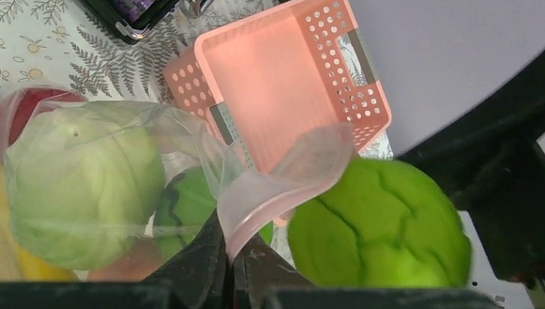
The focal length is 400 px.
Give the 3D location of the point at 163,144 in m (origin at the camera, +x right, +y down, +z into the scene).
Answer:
(-0.060, -0.006, 0.217)

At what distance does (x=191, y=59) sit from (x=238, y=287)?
33.8cm

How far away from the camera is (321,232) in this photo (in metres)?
0.154

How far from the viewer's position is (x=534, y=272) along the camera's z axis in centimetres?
17.9

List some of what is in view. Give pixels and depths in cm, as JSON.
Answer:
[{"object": "pale-green cabbage", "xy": [86, 185], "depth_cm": 19.9}]

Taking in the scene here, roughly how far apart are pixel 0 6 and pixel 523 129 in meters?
0.394

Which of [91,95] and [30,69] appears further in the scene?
[91,95]

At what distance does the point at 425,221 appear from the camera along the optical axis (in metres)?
0.143

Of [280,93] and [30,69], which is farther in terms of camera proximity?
[280,93]

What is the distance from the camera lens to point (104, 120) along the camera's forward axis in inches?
8.45

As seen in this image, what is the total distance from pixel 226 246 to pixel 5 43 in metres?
0.340

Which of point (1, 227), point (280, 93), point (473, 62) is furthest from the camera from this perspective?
point (473, 62)

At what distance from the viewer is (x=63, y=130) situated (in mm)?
206

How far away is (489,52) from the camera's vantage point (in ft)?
2.155

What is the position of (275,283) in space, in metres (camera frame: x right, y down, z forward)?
(0.000, 0.026, 0.081)

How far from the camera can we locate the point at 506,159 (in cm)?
18.3

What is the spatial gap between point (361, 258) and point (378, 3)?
26.96 inches

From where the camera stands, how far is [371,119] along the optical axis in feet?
2.039
